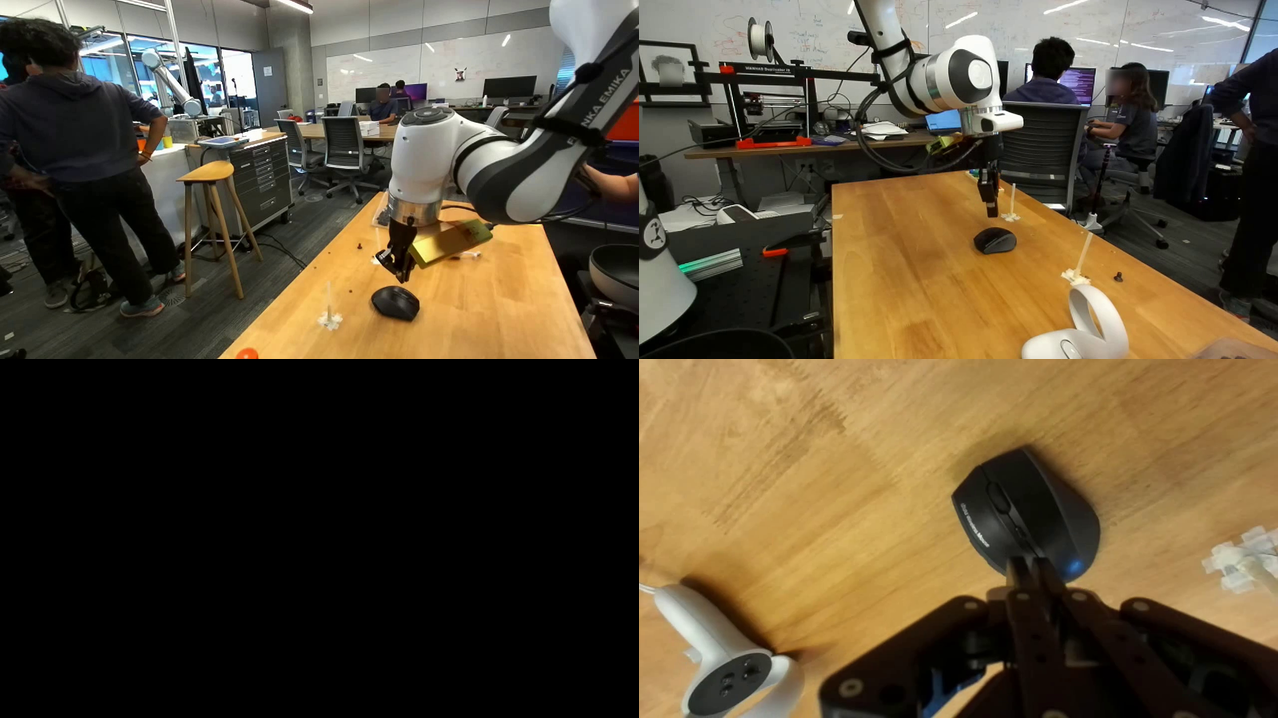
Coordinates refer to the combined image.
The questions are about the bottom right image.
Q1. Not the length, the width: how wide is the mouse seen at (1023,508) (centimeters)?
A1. About 9 cm

